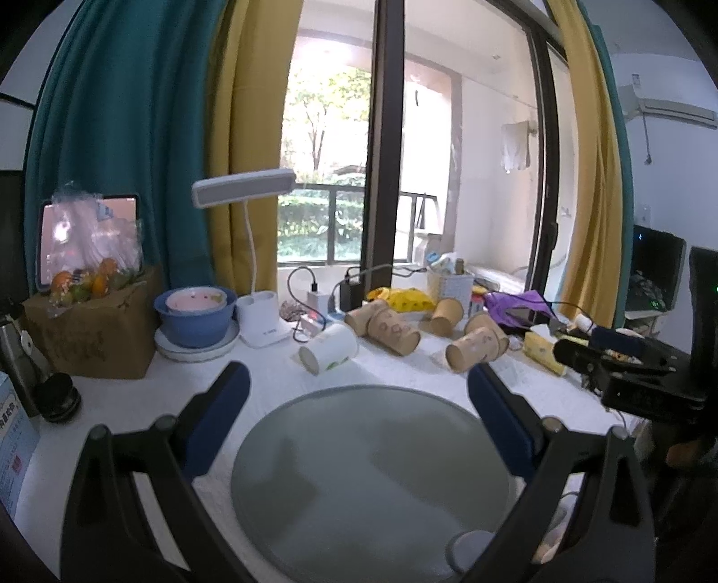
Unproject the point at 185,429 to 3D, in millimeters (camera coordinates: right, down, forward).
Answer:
(-50, 40, 61)

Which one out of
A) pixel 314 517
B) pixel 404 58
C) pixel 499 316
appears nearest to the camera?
pixel 314 517

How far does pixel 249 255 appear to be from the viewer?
0.507 meters

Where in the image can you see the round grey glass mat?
(372,476)

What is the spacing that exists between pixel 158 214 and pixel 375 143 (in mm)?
511

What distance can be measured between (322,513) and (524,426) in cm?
22.7

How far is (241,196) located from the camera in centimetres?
31.5

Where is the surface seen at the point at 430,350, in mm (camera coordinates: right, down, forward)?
(140, 117, 523)

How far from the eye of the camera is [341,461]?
261 millimetres

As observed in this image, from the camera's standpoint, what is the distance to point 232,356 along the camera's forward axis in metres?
0.444

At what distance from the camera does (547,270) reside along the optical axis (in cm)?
106.7

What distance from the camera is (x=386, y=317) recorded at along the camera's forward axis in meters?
0.536

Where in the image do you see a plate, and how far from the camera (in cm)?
(196, 352), 40.6 cm

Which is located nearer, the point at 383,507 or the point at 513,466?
the point at 513,466

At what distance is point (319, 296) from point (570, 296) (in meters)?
1.226

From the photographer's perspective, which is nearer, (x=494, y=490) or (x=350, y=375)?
(x=494, y=490)

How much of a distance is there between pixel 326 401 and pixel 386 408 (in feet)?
0.276

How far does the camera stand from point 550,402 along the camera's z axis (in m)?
0.354

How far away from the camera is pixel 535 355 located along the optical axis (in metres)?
0.469
